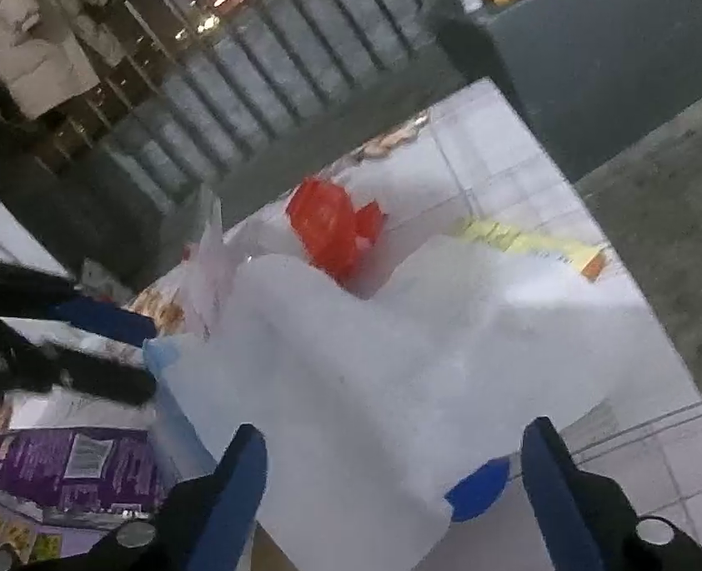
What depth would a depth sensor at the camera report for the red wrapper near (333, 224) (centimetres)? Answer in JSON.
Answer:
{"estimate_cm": 34.3}
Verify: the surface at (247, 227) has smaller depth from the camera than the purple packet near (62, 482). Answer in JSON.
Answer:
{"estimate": false}
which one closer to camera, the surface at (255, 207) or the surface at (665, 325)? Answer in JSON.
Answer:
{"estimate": "surface at (665, 325)"}
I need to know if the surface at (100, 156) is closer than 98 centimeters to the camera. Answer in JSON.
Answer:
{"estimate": false}
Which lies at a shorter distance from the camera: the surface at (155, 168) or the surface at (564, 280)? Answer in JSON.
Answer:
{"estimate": "surface at (564, 280)"}
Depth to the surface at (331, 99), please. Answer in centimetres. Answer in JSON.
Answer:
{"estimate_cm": 232.4}
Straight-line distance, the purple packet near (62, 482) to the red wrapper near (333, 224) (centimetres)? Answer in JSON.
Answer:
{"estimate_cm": 23.7}
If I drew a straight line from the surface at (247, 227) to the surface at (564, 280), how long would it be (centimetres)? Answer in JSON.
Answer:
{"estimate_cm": 32.5}
